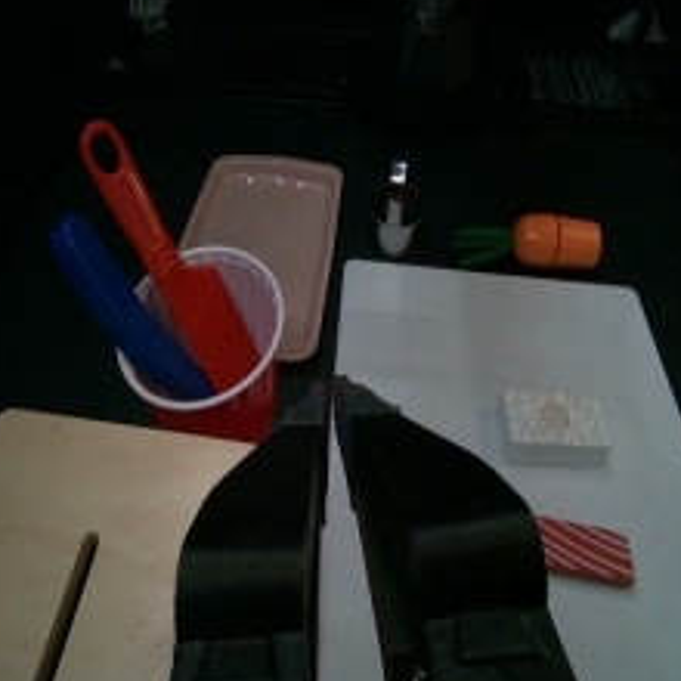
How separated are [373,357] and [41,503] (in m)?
0.239

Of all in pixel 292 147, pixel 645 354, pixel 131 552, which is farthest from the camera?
pixel 292 147

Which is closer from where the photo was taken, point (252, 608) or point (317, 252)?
point (252, 608)

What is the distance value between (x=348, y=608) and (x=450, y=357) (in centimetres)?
16.7

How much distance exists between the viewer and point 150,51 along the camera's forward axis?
632mm

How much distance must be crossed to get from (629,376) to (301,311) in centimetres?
26.2

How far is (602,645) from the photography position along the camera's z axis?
287mm

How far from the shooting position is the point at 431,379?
377 mm

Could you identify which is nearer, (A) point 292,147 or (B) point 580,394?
(B) point 580,394

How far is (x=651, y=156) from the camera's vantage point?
0.539 meters

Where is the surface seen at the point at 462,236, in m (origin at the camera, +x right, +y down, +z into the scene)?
(0.115, -0.074, 0.462)

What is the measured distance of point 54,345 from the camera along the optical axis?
396 millimetres

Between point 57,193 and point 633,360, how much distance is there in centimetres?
55.5

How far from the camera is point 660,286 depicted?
43.7 centimetres

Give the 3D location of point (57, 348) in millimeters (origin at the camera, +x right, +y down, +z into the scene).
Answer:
(-236, 5, 395)

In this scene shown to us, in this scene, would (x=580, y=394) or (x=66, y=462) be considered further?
(x=580, y=394)

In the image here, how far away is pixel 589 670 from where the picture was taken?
280mm

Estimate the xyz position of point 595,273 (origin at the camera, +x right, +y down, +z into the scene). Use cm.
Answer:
(23.1, -4.5, 44.5)

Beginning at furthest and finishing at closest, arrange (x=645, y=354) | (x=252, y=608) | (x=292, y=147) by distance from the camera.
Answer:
(x=292, y=147) → (x=645, y=354) → (x=252, y=608)

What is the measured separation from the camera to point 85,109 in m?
0.572

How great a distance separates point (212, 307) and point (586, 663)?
26.4 centimetres

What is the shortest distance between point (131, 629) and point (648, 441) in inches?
13.62

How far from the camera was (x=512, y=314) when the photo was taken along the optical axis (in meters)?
0.410
